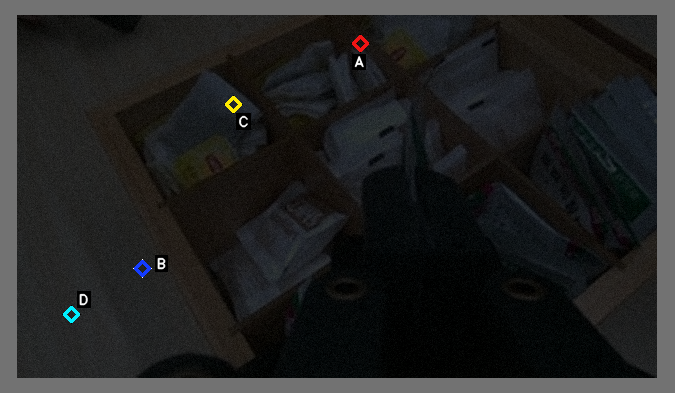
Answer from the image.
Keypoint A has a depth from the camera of 28.8 centimeters.
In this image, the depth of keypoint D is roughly 28.4 centimeters.
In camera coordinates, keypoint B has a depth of 29.7 centimeters.
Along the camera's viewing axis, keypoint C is 26.0 centimeters out.
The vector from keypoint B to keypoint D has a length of 4.3 centimeters.
